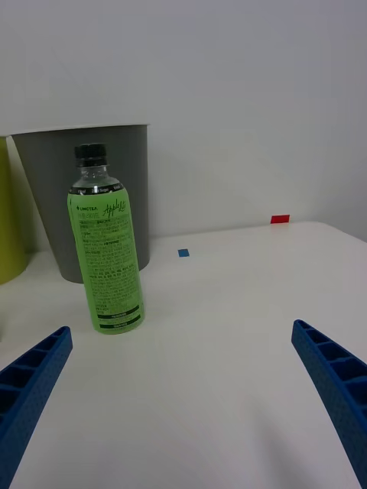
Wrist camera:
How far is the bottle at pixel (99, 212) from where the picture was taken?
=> 29.2 centimeters
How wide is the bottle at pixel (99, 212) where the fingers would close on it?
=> 6.0 centimeters
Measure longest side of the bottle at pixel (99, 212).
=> 20.4 centimeters
